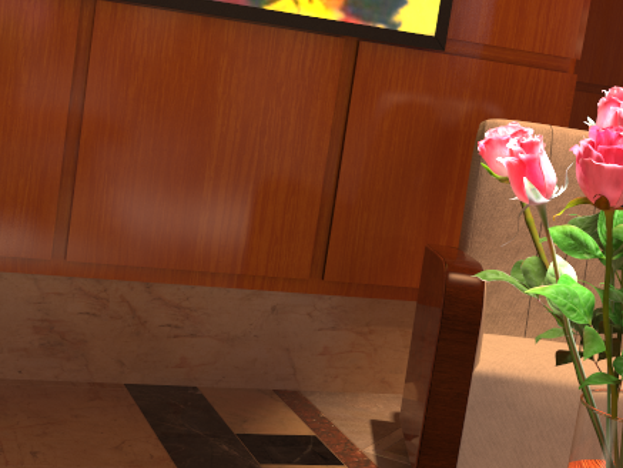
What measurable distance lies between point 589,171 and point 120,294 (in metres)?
2.92

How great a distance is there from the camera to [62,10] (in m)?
3.54

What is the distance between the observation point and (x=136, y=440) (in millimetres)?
3359

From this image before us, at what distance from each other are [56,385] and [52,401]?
153 millimetres

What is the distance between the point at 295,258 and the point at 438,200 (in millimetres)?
506

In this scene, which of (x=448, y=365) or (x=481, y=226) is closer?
(x=448, y=365)

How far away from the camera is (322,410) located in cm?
387

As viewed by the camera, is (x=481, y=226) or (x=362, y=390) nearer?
(x=481, y=226)

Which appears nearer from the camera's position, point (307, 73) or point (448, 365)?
point (448, 365)

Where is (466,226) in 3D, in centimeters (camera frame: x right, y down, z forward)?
(45, -2, 361)

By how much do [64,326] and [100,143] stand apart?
1.82 feet

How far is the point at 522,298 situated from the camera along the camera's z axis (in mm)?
3556

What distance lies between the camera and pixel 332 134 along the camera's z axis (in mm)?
3898

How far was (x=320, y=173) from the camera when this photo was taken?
389cm

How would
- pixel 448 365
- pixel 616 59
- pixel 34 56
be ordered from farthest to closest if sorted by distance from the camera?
pixel 616 59 > pixel 34 56 > pixel 448 365

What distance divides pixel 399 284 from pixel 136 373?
88cm

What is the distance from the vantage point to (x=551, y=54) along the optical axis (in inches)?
161

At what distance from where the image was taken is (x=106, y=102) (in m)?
3.63

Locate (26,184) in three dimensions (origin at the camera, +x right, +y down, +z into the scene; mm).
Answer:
(-804, -138, 3604)

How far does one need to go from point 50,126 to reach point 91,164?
0.16 meters

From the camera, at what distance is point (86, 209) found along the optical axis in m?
3.67

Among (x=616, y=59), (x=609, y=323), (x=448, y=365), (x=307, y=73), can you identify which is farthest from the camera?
(x=616, y=59)

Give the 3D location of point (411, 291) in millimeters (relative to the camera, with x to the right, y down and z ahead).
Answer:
(325, 188, 4092)
